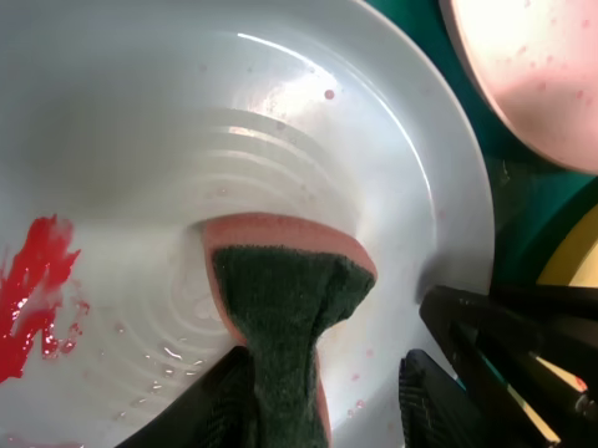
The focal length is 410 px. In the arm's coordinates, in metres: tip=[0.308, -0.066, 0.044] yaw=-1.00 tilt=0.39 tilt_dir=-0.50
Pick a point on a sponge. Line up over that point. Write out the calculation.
Sponge: pixel (292, 271)
Where the gripper would land: (303, 333)
Error right in the picture ≈ -0.003 m
Error up in the picture ≈ 0.018 m
Picture right, in the arm's axes = (cos(yaw), sin(yaw)) = (cos(-1.00), sin(-1.00)) = (0.540, -0.841)
Picture up, in the arm's axes = (-sin(yaw), cos(yaw)) = (0.841, 0.540)
Move = error right * picture right + error up * picture up = -0.003 * (0.540, -0.841) + 0.018 * (0.841, 0.540) = (0.014, 0.012) m
Goal = tip + move = (0.308, -0.066) + (0.014, 0.012) = (0.322, -0.054) m
Distance to move = sqrt(0.014^2 + 0.012^2) = 0.018 m
Lined up before the move (within 0.02 m)? 0.018 < 0.02, so yes
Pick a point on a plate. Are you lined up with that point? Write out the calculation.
Plate: pixel (136, 118)
Where the gripper would land: (303, 333)
Error right in the picture ≈ -0.038 m
Error up in the picture ≈ 0.057 m
Picture right, in the arm's axes = (cos(yaw), sin(yaw)) = (cos(-1.00), sin(-1.00)) = (0.540, -0.841)
Picture up, in the arm's axes = (-sin(yaw), cos(yaw)) = (0.841, 0.540)
Move = error right * picture right + error up * picture up = -0.038 * (0.540, -0.841) + 0.057 * (0.841, 0.540) = (0.027, 0.063) m
Goal = tip + move = (0.308, -0.066) + (0.027, 0.063) = (0.335, -0.003) m
Distance to move = sqrt(0.027^2 + 0.063^2) = 0.069 m
Lined up (within 0.02 m)? 0.069 >= 0.02, so no
